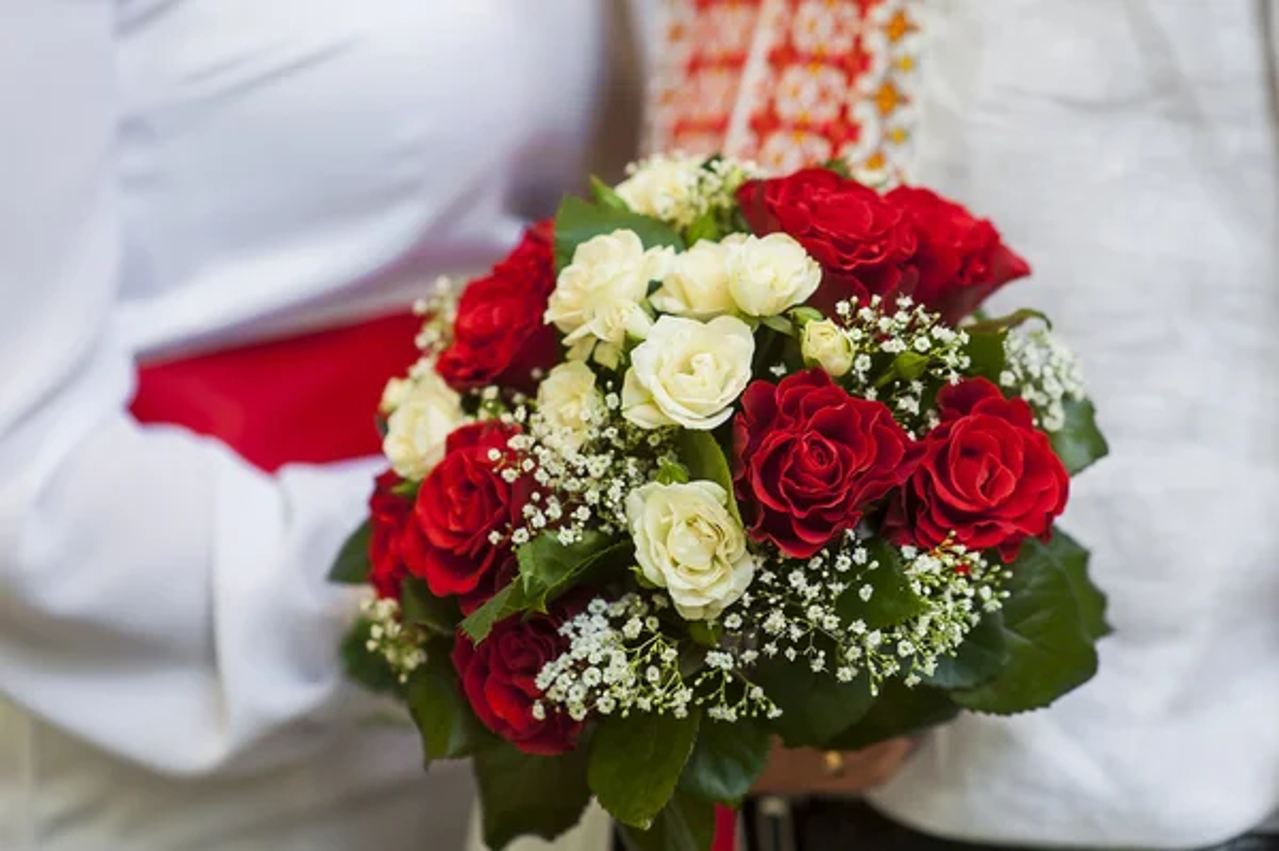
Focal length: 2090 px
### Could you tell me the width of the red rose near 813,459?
2.3 inches.

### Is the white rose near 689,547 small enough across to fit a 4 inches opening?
Yes.

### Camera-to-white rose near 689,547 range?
26.1 inches.

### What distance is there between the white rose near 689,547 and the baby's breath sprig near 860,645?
3.0 inches.

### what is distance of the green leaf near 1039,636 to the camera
29.5 inches.

